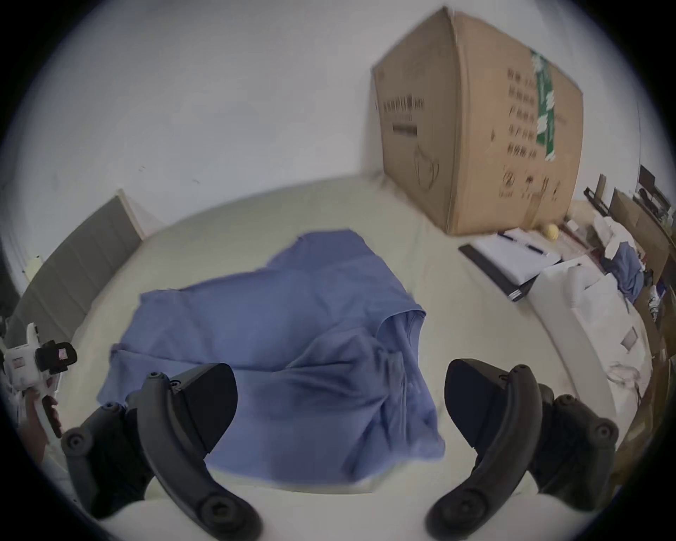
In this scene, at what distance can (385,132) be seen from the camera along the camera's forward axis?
2.264 feet

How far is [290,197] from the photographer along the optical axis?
0.717 m

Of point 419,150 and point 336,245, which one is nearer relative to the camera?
point 336,245

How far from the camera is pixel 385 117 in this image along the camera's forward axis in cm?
62.4

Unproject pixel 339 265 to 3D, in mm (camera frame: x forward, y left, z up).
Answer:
(350, -3, 10)

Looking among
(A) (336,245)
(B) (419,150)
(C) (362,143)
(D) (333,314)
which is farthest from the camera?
(C) (362,143)

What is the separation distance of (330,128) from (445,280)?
78.7 cm

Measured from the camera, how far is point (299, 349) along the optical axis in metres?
0.239

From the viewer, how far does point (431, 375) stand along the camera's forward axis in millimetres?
202

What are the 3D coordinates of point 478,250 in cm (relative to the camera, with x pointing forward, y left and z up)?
(34.4, -28.8, 4.2)

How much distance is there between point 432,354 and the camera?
8.69 inches

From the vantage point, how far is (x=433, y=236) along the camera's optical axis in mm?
408

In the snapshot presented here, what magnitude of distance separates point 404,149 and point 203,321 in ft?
2.304

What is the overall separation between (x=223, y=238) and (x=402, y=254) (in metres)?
0.514

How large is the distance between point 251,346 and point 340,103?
0.913 m

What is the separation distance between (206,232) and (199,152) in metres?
0.464

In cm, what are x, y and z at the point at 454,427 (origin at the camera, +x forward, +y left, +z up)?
(14.9, -12.7, -17.0)

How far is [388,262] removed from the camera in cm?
36.0

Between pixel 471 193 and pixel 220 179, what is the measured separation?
101.4cm

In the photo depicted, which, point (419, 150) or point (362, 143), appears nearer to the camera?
point (419, 150)

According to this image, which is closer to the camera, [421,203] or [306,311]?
[306,311]

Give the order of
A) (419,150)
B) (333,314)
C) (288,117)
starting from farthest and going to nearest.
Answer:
(288,117) → (419,150) → (333,314)

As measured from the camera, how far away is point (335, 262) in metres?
0.356
